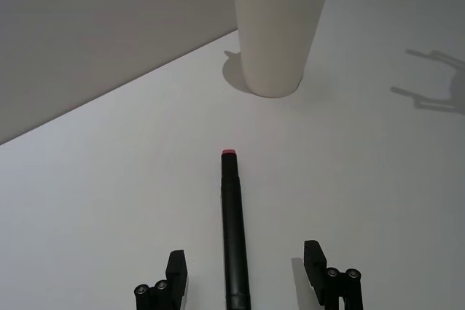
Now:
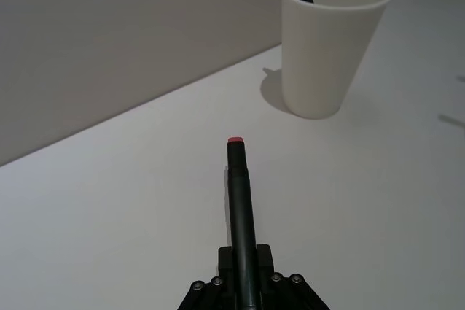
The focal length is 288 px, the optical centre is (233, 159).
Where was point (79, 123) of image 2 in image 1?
[39, 117]
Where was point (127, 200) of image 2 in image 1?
[93, 189]
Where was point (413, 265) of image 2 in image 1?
[370, 227]
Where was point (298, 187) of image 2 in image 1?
[262, 164]
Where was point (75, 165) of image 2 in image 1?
[37, 159]
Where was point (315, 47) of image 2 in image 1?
[269, 27]
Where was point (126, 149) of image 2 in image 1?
[89, 139]
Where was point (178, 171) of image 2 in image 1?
[144, 157]
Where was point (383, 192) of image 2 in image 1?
[341, 162]
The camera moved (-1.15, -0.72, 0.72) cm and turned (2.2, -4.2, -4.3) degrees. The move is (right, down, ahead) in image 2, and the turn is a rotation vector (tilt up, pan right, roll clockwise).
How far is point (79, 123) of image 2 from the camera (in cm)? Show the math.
Same point in image 1: (39, 117)
Lens distortion: small
Corrected for the turn = (39, 117) rotated by (-2.2, 4.2, 4.3) degrees = (72, 117)
Shift in x = 72 − 79 = -7 px, too small to triangulate
Depth ≈ 27.1 cm
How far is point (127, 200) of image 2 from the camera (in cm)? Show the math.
Same point in image 1: (93, 189)
Lens distortion: small
Corrected for the turn = (93, 189) rotated by (-2.2, 4.2, 4.3) degrees = (116, 190)
Shift in x = 116 − 127 = -11 px
Pixels from centre = 116 − 233 = -117 px
Depth = (focal length × move right − pixels from centre × move ahead) / shift = (288 × (-1.15) − (-117) × 0.72) / (-11) = (-331.2 − (-84.24)) / (-11) = -246.96 / (-11) = 22.5 cm
